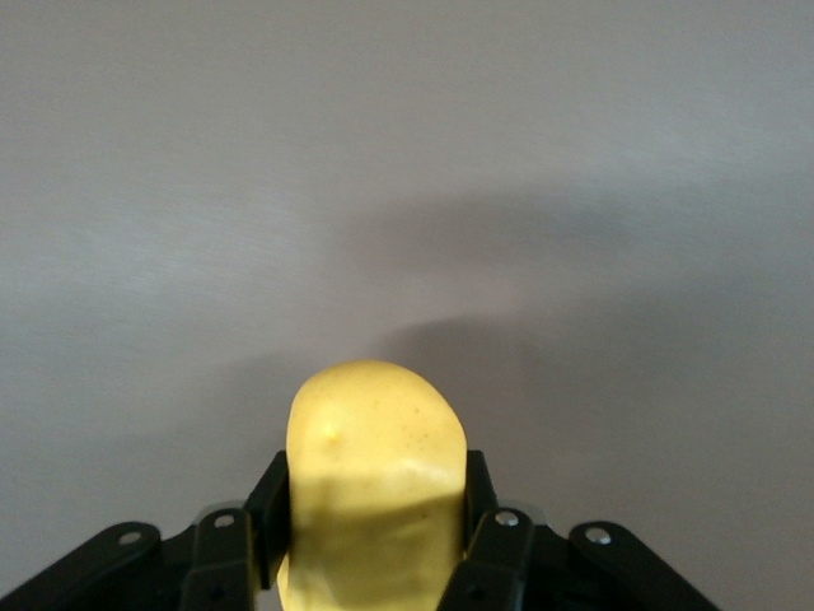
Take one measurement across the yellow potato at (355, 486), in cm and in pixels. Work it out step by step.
Physical size ≈ 4.7 cm
Edge pixels: (290, 484), (463, 491)
Size in the image = √((463 - 290)² + (491 - 484)²) = 173 px
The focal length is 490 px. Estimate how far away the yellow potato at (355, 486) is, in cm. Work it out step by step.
Distance from the camera = focal length × physical size / size in the image = 490 × 4.7 / 173 = 13.3 cm
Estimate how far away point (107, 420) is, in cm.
21.2
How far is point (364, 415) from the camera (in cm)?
13.5
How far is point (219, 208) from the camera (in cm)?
20.5
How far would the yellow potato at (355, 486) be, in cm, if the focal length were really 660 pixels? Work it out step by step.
Distance from the camera = focal length × physical size / size in the image = 660 × 4.7 / 173 = 17.9 cm
